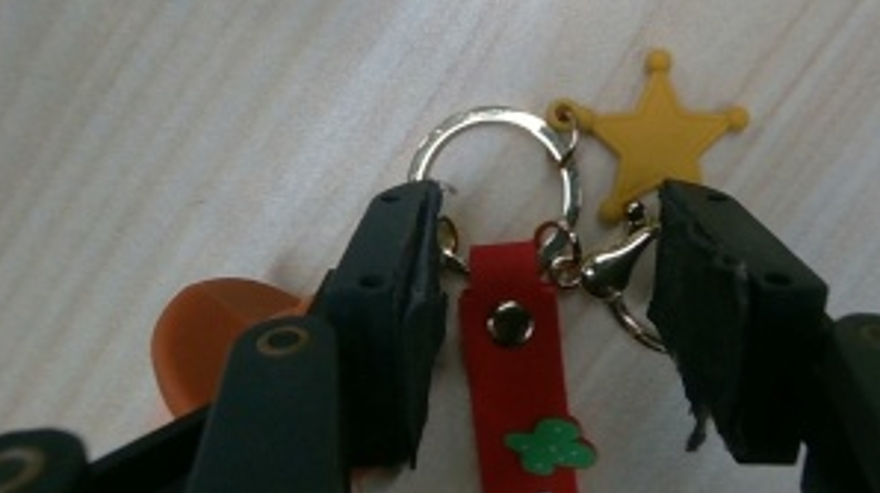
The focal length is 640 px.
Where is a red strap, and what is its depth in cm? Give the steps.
Location: (524, 420)
Opposite edges: (472, 400), (563, 387)
Size in pixels = √((563 - 472)² + (400 - 387)²) = 92 px
True size ≈ 1.6 cm
Depth = focal length × true size / size in pixels = 640 × 1.6 / 92 = 11.1 cm
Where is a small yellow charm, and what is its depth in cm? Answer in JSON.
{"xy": [657, 137], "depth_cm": 10.9}
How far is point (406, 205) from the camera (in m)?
0.087
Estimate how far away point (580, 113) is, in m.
0.110
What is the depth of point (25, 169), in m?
0.117
